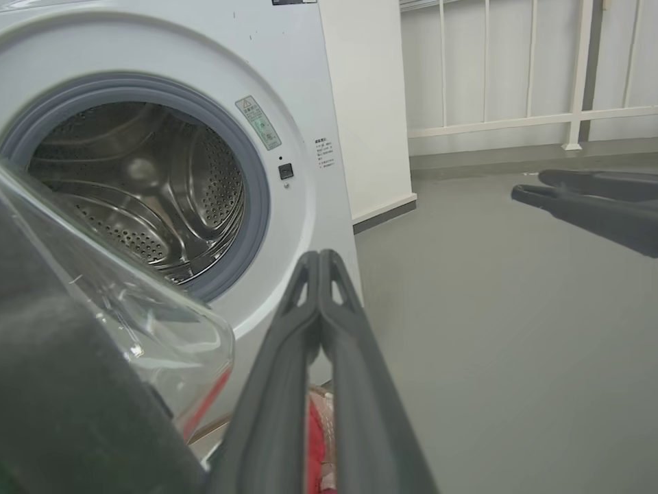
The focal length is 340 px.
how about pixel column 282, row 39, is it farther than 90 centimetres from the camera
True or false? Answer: false
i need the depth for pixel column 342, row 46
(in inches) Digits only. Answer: 42.9
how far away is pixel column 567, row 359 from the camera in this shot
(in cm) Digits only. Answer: 68.2
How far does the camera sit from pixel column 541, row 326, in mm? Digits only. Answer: 773
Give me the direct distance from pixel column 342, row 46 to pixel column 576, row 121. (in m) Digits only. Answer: 1.429
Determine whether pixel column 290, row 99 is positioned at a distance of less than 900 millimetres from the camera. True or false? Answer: true
